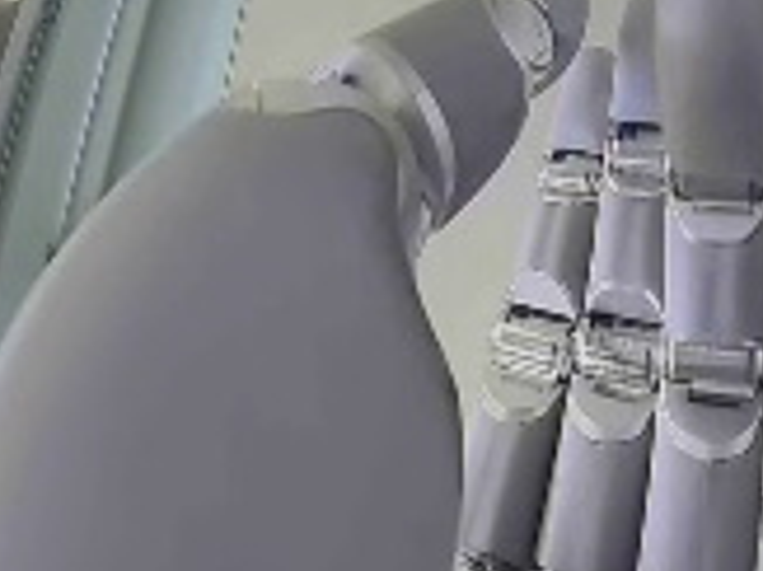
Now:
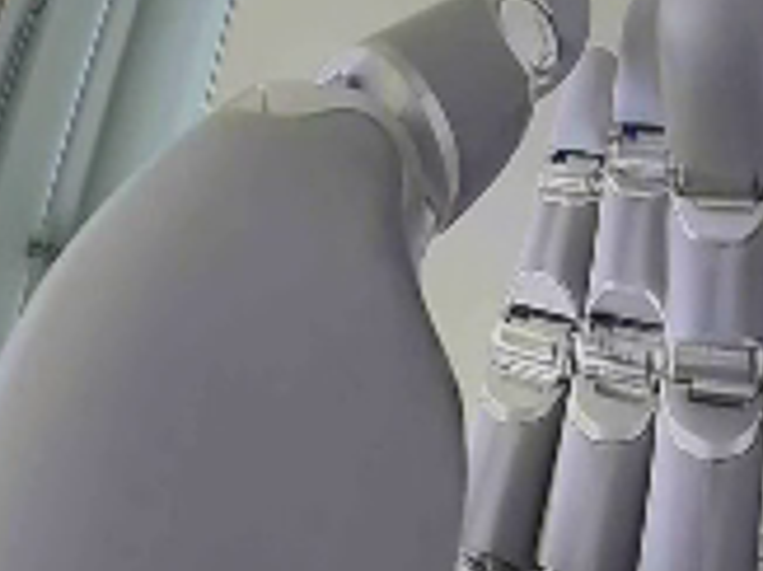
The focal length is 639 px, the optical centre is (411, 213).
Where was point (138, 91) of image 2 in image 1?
[151, 96]
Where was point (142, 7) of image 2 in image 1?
[153, 12]
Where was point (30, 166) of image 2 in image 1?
[46, 175]
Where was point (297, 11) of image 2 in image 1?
[309, 8]
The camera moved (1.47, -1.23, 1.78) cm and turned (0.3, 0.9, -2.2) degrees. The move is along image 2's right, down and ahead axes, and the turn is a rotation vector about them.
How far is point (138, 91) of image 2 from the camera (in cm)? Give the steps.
Match in image 1: (151, 96)
Lens distortion: too large to triangulate
Depth by eye ≈ 178.1 cm
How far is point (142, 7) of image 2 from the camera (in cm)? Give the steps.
Match in image 1: (153, 12)
Lens distortion: too large to triangulate
Depth by eye ≈ 184.1 cm
